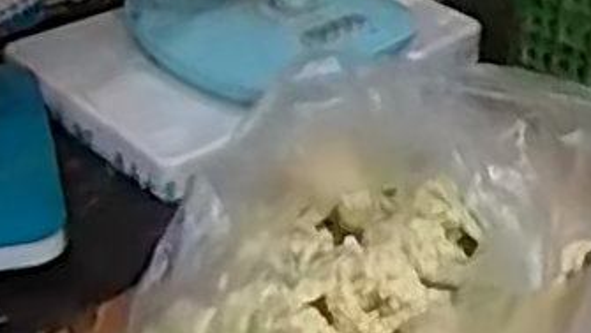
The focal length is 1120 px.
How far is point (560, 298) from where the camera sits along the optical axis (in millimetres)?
774

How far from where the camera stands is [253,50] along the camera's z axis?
3.701 ft

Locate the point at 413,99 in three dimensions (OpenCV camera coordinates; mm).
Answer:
(86, -49, 810)

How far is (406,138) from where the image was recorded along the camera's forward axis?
0.80m

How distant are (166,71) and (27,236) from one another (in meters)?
0.30

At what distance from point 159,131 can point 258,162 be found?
28.6 centimetres

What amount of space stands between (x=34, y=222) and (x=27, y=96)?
226mm

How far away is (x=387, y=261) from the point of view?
0.78 m

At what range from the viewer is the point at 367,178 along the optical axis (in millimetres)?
799

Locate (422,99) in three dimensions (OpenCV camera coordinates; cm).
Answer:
(9.2, -4.8, 80.7)

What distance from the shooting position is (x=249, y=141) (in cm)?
81.3

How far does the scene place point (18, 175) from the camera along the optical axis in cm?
99.5

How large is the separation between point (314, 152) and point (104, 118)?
396mm

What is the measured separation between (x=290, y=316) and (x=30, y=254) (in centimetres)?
27.7

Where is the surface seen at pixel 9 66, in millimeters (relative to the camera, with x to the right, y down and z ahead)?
(-312, -110, 1223)

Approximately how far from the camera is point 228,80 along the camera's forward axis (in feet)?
3.73

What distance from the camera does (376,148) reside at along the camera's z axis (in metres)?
0.80

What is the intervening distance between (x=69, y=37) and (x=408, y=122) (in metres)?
0.61
